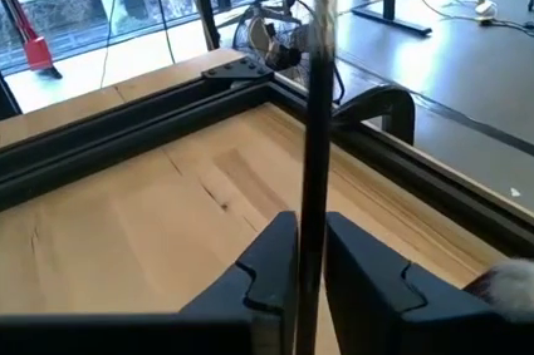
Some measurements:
The up/down move of the end effector in its own frame that lines it up with the white fluffy tuft at (515, 285) is 7 millimetres down.
Compared with the fingertips, the black frame rail at (118, 131) sits off to the side by 164 millimetres left.
Relative to my fingers, the white fluffy tuft at (515, 285) is on my right.
From the lens, the black frame rail at (118, 131) is about 394 millimetres away.
Seen from the camera, the white fluffy tuft at (515, 285) lies at a depth of 96 millimetres.
